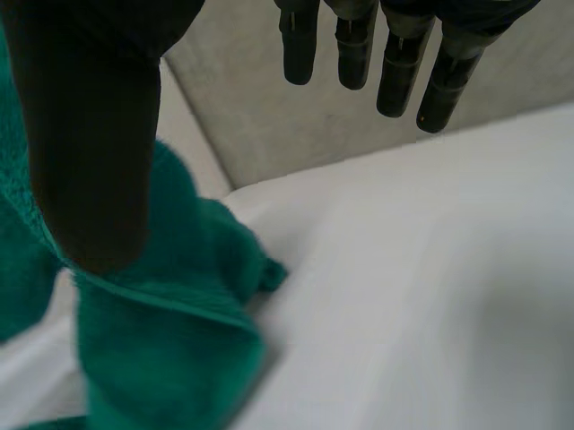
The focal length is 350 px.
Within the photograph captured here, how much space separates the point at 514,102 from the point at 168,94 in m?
0.709

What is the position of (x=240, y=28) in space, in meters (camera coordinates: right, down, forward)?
(-0.087, -0.373, 0.712)

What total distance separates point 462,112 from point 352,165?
0.208 m

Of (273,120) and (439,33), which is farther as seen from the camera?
(273,120)

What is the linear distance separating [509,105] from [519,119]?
0.090ft

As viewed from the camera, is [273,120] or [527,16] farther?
[273,120]

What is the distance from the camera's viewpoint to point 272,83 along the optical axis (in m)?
0.740

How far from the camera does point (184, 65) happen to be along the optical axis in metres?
0.844

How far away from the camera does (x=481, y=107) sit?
55.8 centimetres

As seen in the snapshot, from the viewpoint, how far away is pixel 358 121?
68.1 cm

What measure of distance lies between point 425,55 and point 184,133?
56.1cm

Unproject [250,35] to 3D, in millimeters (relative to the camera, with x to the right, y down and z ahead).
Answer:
(-67, -356, 708)

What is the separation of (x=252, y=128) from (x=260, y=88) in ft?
0.334

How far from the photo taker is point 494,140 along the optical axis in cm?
50.3

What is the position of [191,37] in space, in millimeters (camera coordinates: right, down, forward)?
(-207, -393, 788)

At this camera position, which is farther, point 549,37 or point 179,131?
point 179,131

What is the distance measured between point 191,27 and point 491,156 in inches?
25.92

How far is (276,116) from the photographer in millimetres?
776

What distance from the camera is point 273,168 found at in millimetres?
857

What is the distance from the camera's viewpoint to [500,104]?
1.775 feet

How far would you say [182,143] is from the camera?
857 millimetres
